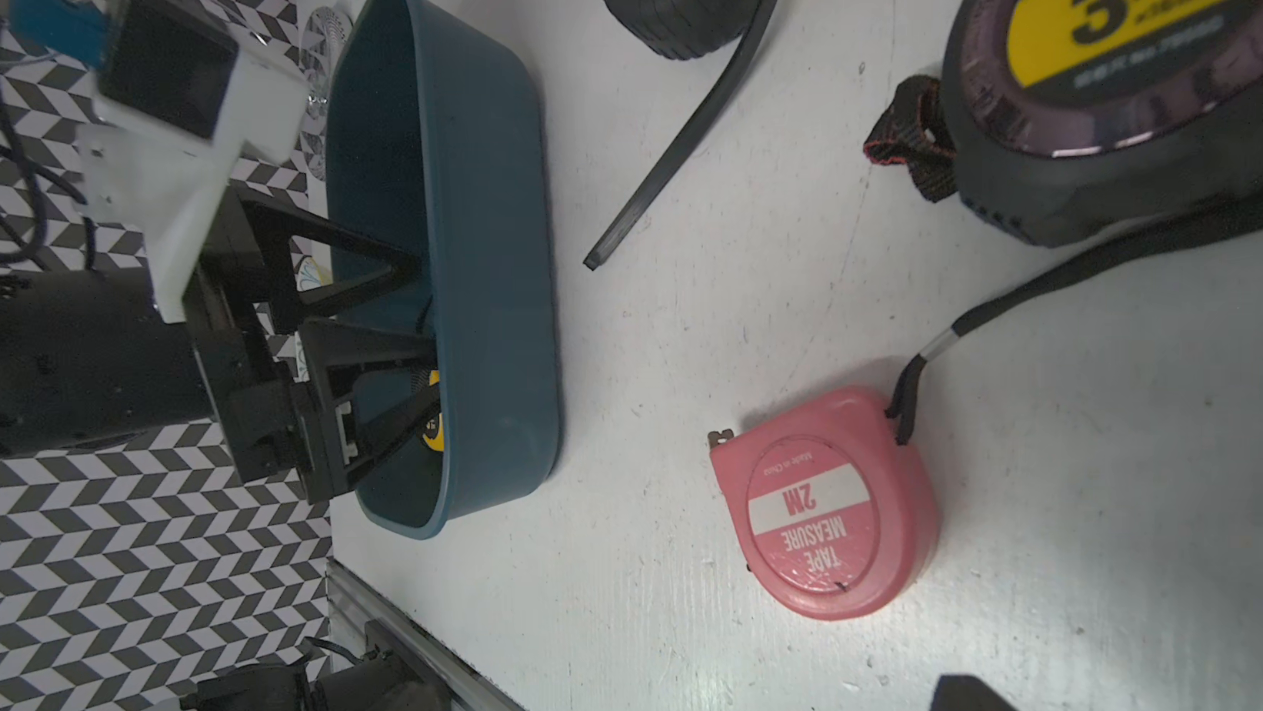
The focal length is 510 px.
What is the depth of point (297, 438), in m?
0.21
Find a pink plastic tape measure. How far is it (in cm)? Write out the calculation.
Pixel: (831, 500)
Edges: (739, 540), (927, 476)
Span in pixels = sqrt((927 - 739)**2 + (540 - 476)**2) = 199 px
Actual span ~ 5.5 cm
Distance = focal length * actual span / span in pixels = 510 * 5.5 / 199 = 14.1 cm
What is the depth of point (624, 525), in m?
0.23
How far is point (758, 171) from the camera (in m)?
0.17
